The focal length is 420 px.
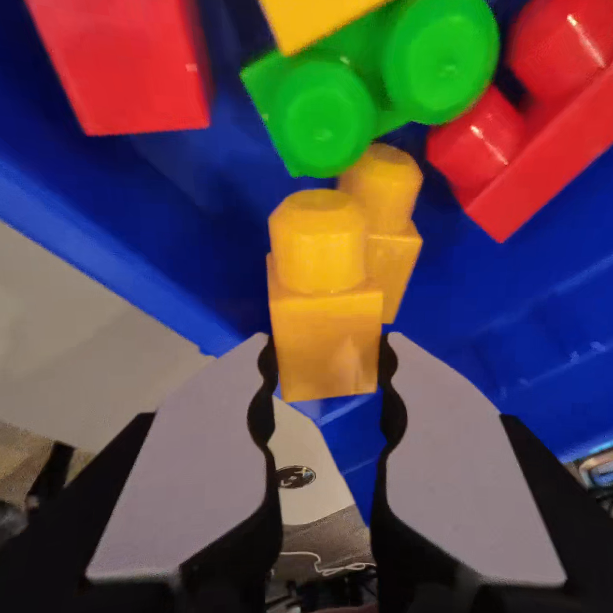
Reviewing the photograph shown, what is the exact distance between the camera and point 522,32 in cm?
12.4

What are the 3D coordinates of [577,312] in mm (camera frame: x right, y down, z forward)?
(89, 3, 131)

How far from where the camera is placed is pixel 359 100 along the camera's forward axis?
0.111 meters

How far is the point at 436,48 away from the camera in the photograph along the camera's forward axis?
106 mm

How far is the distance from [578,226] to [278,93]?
4.33 inches

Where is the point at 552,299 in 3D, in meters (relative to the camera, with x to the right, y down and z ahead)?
(0.085, -0.001, 0.140)

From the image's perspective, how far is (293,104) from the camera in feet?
0.362

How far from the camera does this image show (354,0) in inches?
4.14

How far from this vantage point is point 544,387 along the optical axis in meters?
0.126

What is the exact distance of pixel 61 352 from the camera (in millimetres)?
210

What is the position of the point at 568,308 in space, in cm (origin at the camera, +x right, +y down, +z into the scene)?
(8.7, 0.2, 13.4)

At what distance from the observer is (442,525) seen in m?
0.063

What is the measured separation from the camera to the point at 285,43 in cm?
11.0
